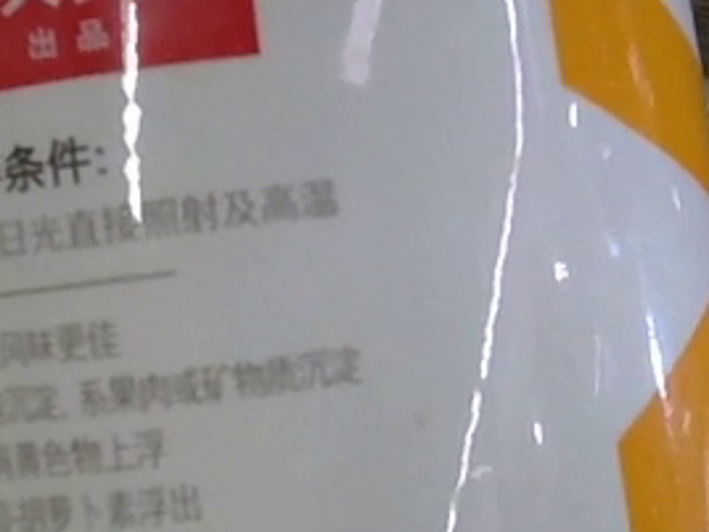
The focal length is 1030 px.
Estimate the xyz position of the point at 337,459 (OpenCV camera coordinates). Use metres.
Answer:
(-0.001, 0.010, 0.057)

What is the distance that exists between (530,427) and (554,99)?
0.062 ft

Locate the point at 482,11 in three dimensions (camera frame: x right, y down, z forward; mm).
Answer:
(7, -15, 58)

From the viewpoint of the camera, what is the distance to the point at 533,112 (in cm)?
5.9

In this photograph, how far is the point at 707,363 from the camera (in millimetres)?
66

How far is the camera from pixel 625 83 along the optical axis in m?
0.063

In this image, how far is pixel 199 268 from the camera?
57mm

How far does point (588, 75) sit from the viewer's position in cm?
6.1

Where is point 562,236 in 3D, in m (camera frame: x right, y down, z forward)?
(0.012, -0.002, 0.060)

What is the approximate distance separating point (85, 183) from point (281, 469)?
1.9 cm

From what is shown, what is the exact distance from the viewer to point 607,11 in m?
0.063

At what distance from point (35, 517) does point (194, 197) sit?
0.067ft

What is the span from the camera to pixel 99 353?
0.058m

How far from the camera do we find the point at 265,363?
5.7 cm

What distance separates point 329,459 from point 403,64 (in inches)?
0.87

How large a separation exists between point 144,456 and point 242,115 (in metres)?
0.019

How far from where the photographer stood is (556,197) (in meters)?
0.060
